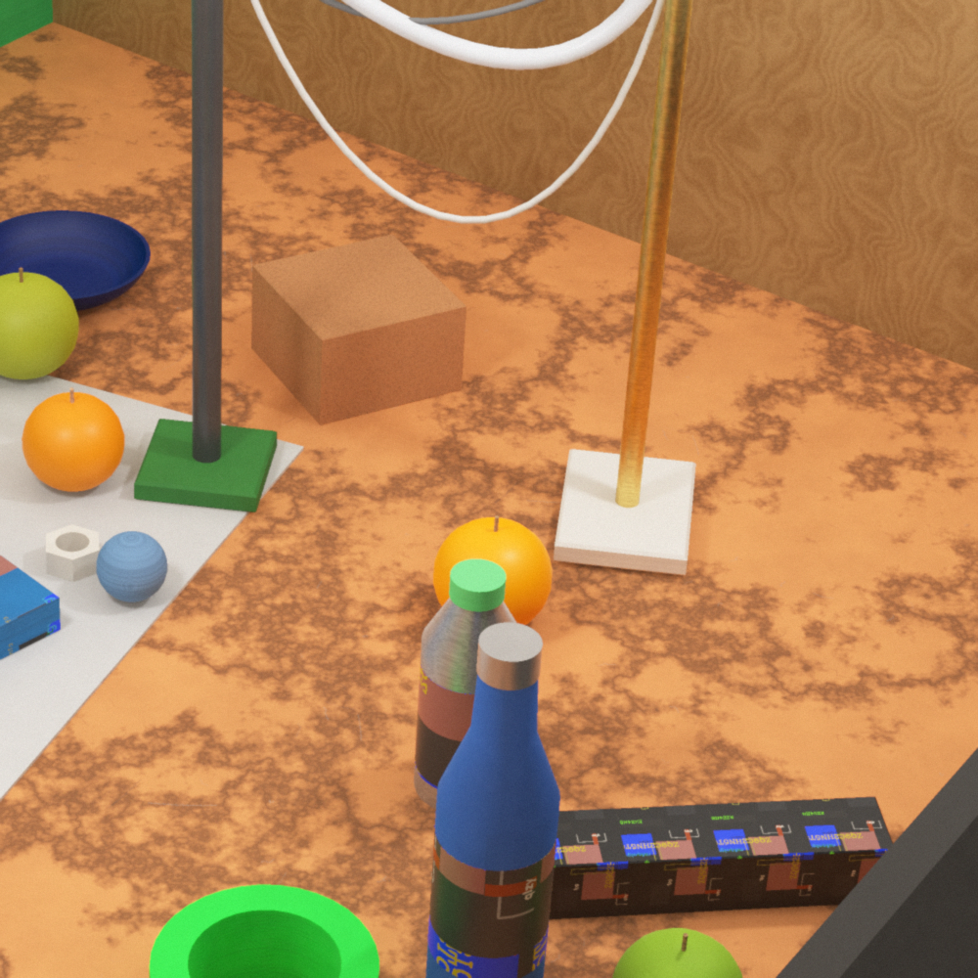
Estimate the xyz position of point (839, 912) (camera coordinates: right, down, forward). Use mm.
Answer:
(140, 169, 1132)

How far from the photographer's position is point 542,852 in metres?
1.371

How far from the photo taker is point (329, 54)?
2209 millimetres

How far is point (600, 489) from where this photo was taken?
1.813 m

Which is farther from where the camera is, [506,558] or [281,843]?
[506,558]

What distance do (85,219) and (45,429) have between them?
0.321 metres

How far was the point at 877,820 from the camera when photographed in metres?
1.528

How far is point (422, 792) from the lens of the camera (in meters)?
1.577

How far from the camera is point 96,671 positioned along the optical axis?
1.653 metres

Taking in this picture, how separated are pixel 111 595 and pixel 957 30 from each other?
0.676m

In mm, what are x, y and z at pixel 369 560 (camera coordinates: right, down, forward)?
(-75, 45, 1763)

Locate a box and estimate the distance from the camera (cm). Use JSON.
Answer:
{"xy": [357, 329], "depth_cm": 186.1}

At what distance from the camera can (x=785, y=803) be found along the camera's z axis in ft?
5.036

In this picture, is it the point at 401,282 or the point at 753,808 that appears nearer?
the point at 753,808

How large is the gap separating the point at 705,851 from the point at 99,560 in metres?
0.425

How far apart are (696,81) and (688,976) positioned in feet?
2.702

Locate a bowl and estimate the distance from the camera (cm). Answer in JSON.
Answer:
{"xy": [75, 253], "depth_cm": 204.2}

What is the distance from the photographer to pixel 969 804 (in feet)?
3.909
